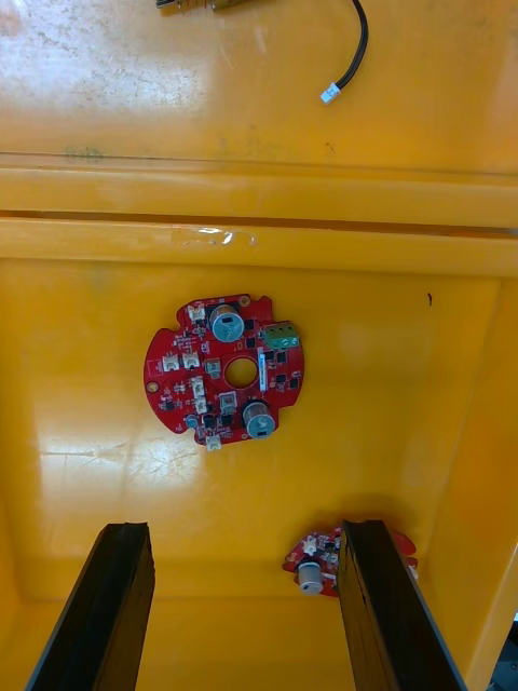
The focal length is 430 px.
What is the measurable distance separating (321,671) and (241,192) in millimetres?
321

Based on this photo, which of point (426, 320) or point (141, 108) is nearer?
point (141, 108)

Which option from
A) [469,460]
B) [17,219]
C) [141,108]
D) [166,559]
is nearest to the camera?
[17,219]

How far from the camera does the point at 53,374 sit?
0.247 metres

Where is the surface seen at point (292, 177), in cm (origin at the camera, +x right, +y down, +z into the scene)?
(1.6, -5.7, 15.3)

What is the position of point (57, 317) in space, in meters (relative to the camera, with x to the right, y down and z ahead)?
(-0.106, -0.009, 0.234)

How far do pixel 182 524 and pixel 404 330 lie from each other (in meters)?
0.197

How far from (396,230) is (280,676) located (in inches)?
11.91

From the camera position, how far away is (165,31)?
0.188 m

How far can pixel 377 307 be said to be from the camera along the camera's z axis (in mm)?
240

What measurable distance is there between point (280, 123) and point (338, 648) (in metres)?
0.346

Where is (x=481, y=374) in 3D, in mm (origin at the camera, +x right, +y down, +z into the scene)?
(141, 24, 255)

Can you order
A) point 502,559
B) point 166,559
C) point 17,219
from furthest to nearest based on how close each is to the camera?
point 166,559, point 502,559, point 17,219

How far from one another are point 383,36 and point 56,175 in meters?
0.159

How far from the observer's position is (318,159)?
0.690ft

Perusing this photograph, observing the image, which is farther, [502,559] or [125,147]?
[502,559]

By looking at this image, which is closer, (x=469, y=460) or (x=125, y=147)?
(x=125, y=147)

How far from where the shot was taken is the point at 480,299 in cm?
24.1

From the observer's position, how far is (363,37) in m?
0.187

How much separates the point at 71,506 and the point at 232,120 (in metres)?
0.260

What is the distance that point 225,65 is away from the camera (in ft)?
0.636

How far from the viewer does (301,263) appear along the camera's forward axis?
16.5 cm

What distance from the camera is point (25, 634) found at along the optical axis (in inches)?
11.72
